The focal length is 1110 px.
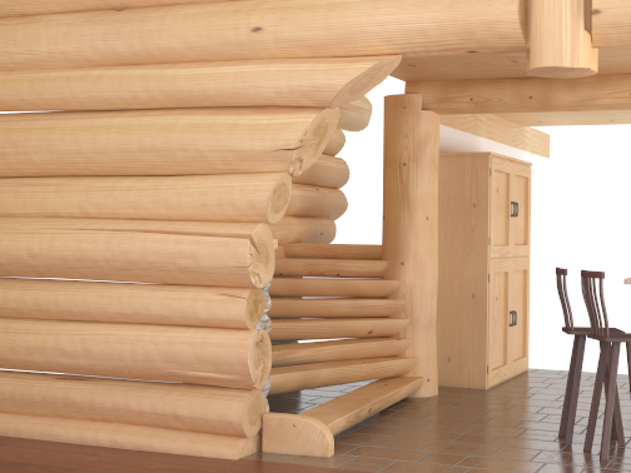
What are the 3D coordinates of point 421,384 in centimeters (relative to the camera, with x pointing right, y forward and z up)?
(101, 1055, -141)

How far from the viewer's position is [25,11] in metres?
8.57

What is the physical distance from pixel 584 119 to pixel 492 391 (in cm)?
444

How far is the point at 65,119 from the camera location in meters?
8.38

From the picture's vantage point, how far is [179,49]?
25.9 feet

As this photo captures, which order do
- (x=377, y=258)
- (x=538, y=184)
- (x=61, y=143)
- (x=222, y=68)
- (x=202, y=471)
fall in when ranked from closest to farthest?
(x=202, y=471) → (x=222, y=68) → (x=61, y=143) → (x=377, y=258) → (x=538, y=184)

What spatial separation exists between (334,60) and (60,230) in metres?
2.42

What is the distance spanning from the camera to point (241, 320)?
765 centimetres

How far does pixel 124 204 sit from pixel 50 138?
79 centimetres

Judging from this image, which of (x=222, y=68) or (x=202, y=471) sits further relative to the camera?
(x=222, y=68)

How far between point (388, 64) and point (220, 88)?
122cm

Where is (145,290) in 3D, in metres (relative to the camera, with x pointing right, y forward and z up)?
(-1.22, 8.02, -0.39)

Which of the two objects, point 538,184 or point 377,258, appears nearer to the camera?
point 377,258

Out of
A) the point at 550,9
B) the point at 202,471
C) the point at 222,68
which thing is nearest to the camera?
the point at 550,9

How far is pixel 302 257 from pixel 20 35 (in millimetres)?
3847

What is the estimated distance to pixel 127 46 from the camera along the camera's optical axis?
8.05m

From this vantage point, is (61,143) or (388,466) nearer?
(388,466)

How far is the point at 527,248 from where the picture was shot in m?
12.7

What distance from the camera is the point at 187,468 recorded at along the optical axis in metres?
7.34

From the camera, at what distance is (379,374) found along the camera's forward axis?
1003 centimetres

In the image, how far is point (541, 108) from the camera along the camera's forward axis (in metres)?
10.2

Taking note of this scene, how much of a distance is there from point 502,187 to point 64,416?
5.52 metres

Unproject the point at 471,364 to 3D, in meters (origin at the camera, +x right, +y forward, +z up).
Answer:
(1.59, 11.28, -1.30)
